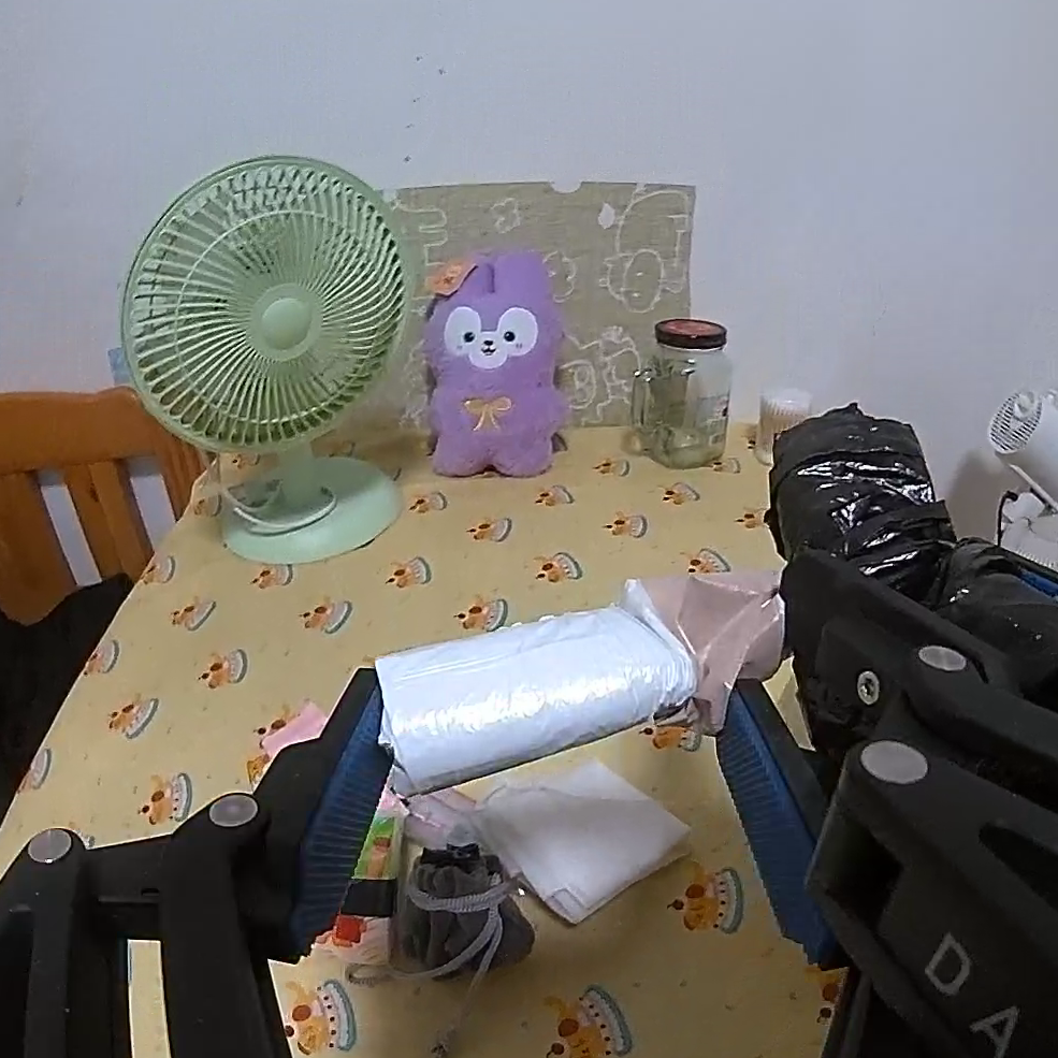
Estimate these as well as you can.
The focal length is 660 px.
Question: In a horizontally mirrored copy of this shot, the purple plush bunny sits on which side of the green desk fan, right or left?
Answer: left

Question: If the arm picks up objects in order from the right of the image to the left, which does it grab first, the green desk fan or the purple plush bunny?
Answer: the purple plush bunny

Question: Sweeping a ruler's edge bottom-to-top across the picture, which object does it meet first, the purple plush bunny or the white plastic-wrapped soft pack?
Answer: the white plastic-wrapped soft pack

Question: Which would more easily pass through a narrow gap, the purple plush bunny or the white cloth near (579, 831)?
Answer: the white cloth

Question: Sorting by position in the frame with the highest in the image listed first, which of the white plastic-wrapped soft pack or the purple plush bunny comes first?
Answer: the purple plush bunny

Question: Which should you avoid if you want the smaller object, the purple plush bunny or the white cloth near (579, 831)?
Answer: the purple plush bunny

